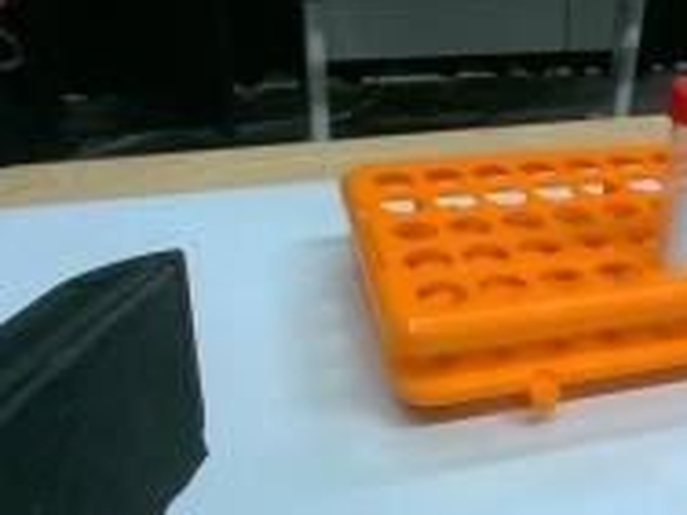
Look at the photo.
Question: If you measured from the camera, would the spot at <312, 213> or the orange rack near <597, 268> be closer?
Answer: The orange rack near <597, 268>, by the look of it.

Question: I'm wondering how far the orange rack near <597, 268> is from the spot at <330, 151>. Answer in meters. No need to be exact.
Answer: About 0.28 meters, straight-line.

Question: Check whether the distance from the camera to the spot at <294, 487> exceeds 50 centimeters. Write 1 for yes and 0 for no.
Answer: 0

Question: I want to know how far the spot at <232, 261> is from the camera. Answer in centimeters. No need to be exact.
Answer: Somewhere near 39 centimeters.

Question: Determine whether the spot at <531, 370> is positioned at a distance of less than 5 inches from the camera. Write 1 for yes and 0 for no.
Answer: 0

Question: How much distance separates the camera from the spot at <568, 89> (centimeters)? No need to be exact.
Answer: That's 228 centimeters.

